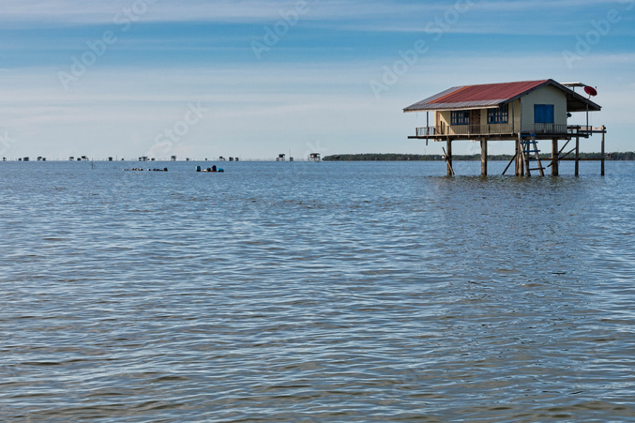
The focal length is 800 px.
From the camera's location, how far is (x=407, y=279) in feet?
55.2

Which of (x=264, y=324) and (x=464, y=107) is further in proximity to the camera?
(x=464, y=107)

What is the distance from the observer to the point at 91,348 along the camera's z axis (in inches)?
434

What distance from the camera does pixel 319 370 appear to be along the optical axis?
9731mm

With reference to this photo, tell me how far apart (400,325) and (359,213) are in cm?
2462

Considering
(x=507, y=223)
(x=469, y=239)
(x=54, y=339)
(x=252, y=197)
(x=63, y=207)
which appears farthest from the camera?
(x=252, y=197)

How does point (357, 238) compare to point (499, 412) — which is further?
point (357, 238)

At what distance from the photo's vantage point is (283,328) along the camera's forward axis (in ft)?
39.4

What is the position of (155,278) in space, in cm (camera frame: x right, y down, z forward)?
(-346, 142, 1743)

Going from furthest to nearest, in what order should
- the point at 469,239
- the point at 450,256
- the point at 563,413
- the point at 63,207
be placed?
the point at 63,207 → the point at 469,239 → the point at 450,256 → the point at 563,413

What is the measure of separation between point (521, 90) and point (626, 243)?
130 ft

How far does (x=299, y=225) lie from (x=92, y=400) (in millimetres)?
22137

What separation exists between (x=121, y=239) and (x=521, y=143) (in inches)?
1760

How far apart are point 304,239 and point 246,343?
14.3m

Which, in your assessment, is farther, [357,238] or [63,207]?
[63,207]

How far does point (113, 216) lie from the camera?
3641 centimetres

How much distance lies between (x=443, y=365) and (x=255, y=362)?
232 cm

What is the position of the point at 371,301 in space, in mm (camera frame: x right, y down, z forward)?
(963, 1589, 14221)

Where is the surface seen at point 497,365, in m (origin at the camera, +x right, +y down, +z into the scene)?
(2.22, 1.90, 9.87)

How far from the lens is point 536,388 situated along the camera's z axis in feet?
29.1

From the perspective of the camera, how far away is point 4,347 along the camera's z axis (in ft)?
36.5

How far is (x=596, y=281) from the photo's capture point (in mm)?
16063

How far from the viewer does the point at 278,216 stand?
118 feet
